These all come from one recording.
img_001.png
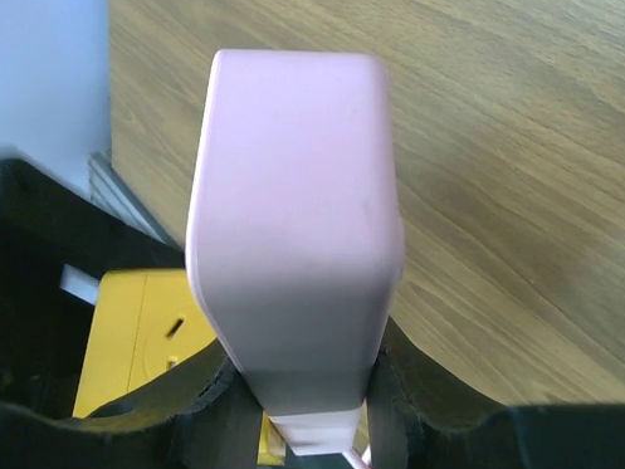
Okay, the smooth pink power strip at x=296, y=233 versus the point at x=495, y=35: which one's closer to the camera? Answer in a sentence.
The smooth pink power strip at x=296, y=233 is nearer the lens.
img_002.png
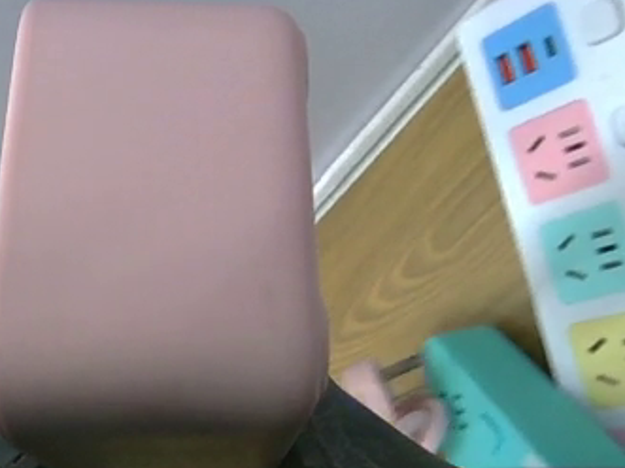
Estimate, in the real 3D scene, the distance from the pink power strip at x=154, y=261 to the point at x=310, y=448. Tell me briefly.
Roughly 33 mm in a straight line.
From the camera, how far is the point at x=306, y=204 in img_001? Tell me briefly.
Depth: 69 mm.
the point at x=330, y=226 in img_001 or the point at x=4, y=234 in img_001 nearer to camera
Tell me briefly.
Going with the point at x=330, y=226 in img_001.
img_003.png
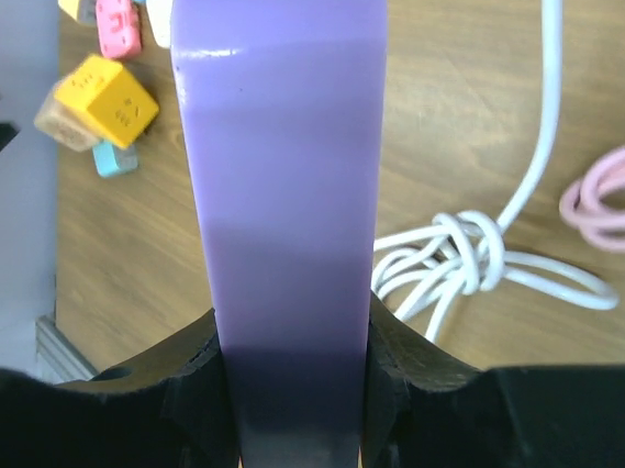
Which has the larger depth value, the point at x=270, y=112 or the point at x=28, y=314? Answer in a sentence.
That would be the point at x=28, y=314.
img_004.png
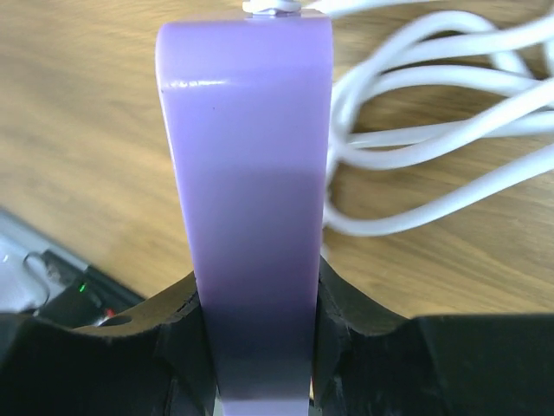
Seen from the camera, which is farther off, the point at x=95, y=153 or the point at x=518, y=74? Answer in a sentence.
The point at x=95, y=153 sits farther back.
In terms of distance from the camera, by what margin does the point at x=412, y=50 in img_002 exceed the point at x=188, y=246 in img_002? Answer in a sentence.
The gap is 322 mm.
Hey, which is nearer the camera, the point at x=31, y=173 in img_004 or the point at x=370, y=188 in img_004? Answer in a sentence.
That would be the point at x=370, y=188 in img_004.
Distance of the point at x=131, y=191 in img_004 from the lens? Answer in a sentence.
I'd say 300 mm.
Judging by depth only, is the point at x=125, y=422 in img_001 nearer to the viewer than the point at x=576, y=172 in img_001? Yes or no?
yes
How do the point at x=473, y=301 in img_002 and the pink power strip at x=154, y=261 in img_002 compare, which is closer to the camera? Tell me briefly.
Closer: the pink power strip at x=154, y=261 in img_002
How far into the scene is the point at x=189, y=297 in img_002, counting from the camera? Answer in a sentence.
That's 67 mm.
